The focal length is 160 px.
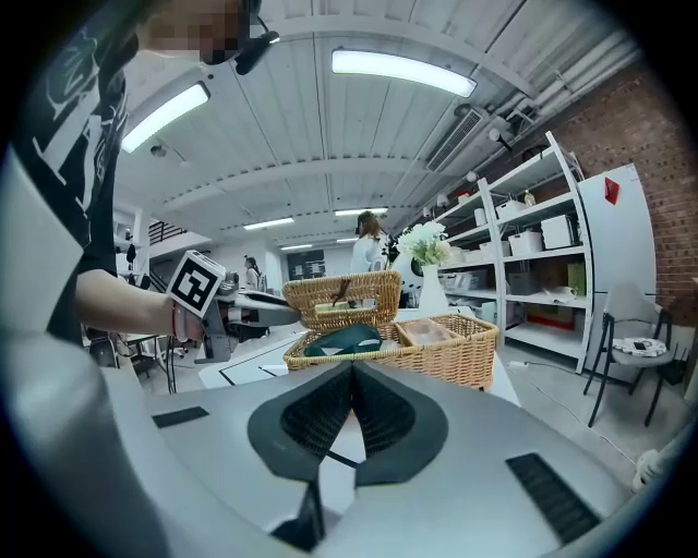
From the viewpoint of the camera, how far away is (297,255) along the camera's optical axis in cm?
489.1

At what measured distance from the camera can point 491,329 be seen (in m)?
0.186

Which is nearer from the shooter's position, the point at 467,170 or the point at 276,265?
the point at 467,170

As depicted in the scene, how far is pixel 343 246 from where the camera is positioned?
16.405ft

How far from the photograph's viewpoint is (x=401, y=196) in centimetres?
382.0

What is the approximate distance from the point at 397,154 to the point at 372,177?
0.739 meters

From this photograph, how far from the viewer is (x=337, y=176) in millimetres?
2806

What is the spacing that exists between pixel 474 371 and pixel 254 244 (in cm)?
547.7

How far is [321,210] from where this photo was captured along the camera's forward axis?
168.82 inches

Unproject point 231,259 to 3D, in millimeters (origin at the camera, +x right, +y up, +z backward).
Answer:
(-3745, 646, -4445)

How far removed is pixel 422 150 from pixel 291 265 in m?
4.373

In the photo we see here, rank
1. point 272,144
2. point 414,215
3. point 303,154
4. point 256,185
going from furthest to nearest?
1. point 414,215
2. point 256,185
3. point 303,154
4. point 272,144

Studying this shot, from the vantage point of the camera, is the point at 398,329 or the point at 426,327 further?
the point at 398,329

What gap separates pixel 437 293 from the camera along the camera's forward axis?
512 mm

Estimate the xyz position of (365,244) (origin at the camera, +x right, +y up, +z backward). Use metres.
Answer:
(0.114, 0.286, -1.282)

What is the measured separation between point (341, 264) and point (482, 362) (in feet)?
16.102

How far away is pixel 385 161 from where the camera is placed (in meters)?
2.385
